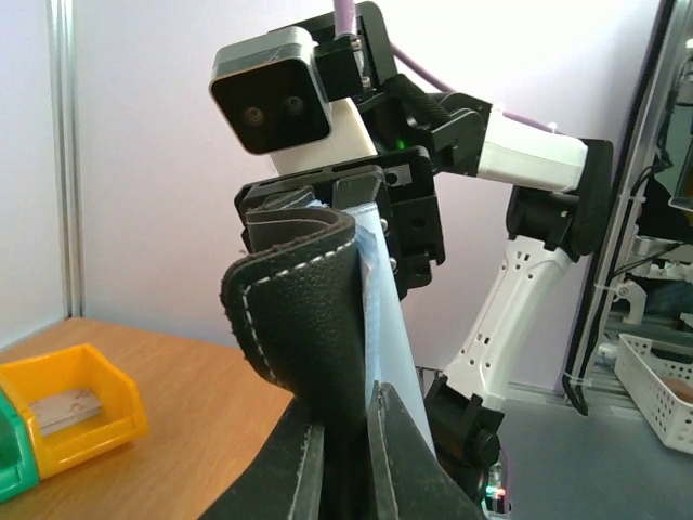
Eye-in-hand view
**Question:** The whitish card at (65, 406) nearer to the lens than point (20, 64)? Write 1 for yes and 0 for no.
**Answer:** 1

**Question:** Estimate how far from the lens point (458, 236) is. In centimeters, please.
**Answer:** It's about 75.4 cm away.

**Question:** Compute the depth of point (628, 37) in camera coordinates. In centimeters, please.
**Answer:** I'd say 63.8 cm.

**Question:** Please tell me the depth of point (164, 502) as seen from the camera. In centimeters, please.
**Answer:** The camera is 47.0 cm from point (164, 502).

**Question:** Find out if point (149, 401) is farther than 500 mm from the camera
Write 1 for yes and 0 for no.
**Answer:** 1

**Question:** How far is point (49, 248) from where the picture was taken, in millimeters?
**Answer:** It's about 824 mm away.

